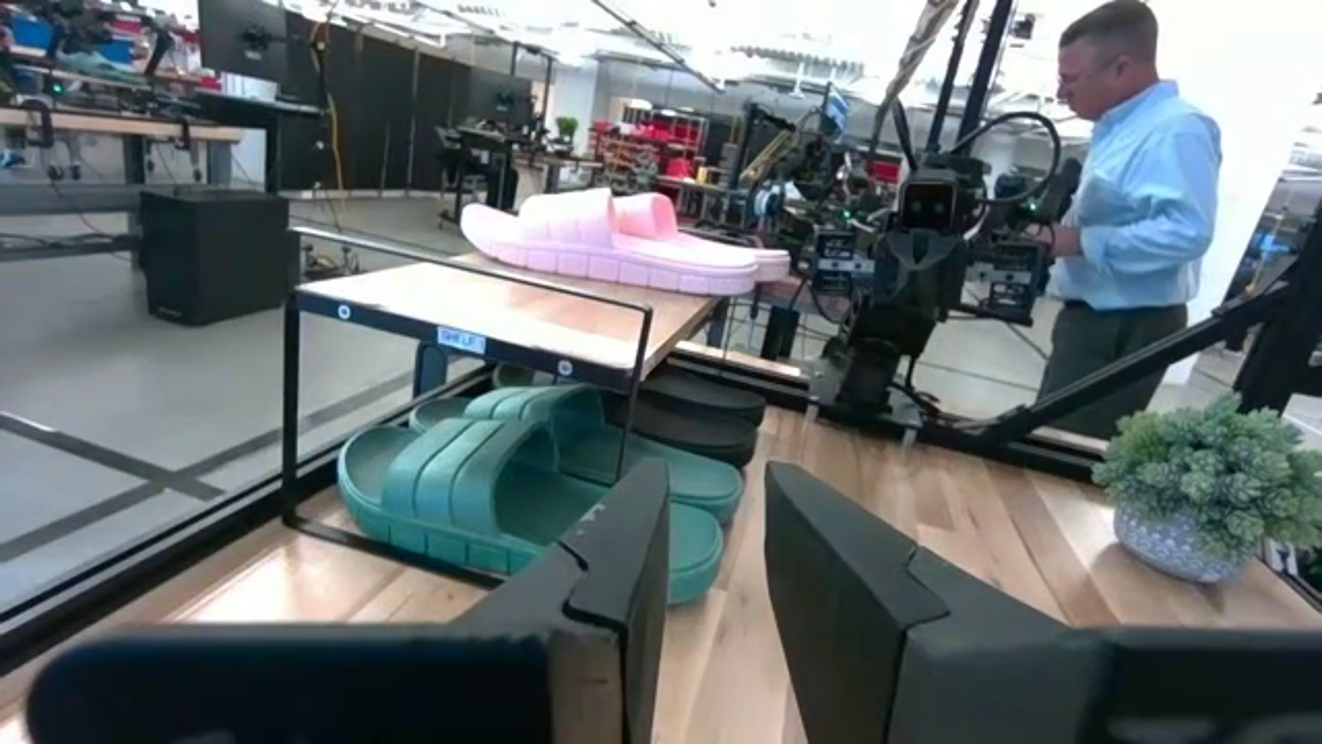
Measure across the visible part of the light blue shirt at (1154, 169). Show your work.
Physical size ≈ 53.3 cm
Edge pixels: (1116, 308), (1177, 89)
Size in the image = √((1177 − 1116)² + (308 − 89)²) = 227 px
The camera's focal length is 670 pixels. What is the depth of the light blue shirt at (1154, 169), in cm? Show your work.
Distance = focal length × physical size ÷ size in the image = 670 × 53.3 ÷ 227 = 157.3 cm
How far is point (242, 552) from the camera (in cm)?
37.2
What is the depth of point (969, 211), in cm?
57.4
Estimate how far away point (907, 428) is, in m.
0.735
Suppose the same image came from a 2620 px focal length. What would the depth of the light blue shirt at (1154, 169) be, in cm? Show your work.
Distance = focal length × physical size ÷ size in the image = 2620 × 53.3 ÷ 227 = 615.2 cm
